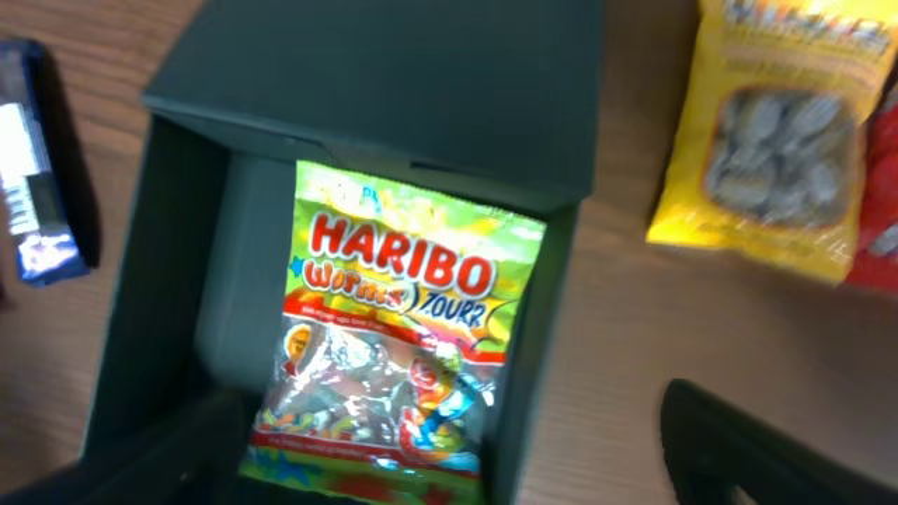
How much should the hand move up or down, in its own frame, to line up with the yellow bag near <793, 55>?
It's 2.6 in up.

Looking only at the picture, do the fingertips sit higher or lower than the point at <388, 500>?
In the picture, the fingertips appear higher than the point at <388, 500>.

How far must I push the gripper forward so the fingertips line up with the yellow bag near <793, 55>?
7.9 in along the approach axis.

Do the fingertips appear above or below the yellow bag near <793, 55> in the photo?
In the photo, the fingertips are below the yellow bag near <793, 55>.

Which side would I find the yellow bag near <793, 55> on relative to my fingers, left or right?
My answer: right.

